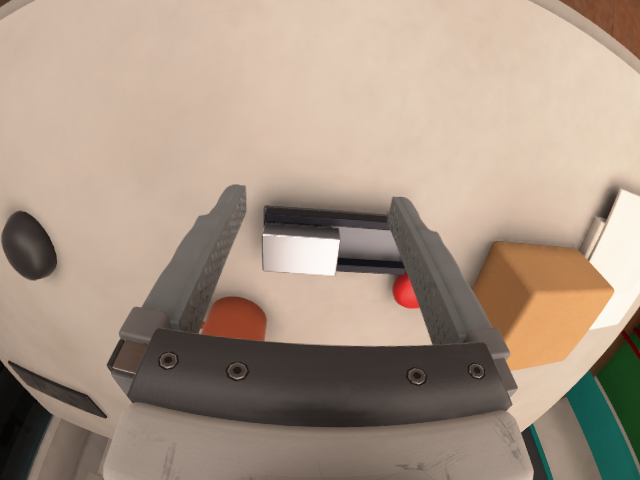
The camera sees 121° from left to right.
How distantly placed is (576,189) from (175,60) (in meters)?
0.608

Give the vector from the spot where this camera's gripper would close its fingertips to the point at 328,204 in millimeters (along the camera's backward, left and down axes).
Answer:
(-218, -12, -25)

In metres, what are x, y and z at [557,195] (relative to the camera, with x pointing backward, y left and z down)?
(-0.373, -0.377, -0.071)

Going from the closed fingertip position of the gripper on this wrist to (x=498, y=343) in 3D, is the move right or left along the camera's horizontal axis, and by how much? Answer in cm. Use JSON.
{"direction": "right", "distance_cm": 5.4}

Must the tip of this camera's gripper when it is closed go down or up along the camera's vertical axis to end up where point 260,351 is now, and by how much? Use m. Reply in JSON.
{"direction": "down", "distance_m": 0.044}

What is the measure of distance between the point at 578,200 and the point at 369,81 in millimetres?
404

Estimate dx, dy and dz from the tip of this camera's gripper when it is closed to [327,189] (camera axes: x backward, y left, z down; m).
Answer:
(-0.206, -0.010, -0.043)

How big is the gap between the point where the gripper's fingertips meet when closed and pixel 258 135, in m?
0.209

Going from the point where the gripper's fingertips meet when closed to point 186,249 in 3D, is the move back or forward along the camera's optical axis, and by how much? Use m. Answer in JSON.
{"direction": "back", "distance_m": 0.063}

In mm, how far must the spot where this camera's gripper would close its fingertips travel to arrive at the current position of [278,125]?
202

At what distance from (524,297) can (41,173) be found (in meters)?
0.747

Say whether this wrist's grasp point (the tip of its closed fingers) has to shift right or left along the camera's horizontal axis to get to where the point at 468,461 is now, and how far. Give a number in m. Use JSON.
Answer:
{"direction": "right", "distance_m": 0.027}

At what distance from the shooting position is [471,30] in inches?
10.28

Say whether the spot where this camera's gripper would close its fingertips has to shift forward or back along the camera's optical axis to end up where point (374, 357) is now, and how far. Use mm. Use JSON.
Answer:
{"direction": "back", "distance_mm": 106}

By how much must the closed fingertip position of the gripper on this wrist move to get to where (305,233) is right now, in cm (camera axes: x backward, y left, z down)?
(-17.7, 1.6, 1.3)

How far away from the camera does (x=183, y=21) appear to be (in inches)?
10.03

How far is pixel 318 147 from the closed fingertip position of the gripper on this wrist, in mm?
198

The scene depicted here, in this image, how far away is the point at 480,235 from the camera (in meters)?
0.412

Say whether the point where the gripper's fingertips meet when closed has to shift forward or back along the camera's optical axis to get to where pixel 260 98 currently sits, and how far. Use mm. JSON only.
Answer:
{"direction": "forward", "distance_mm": 144}

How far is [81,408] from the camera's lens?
0.812m
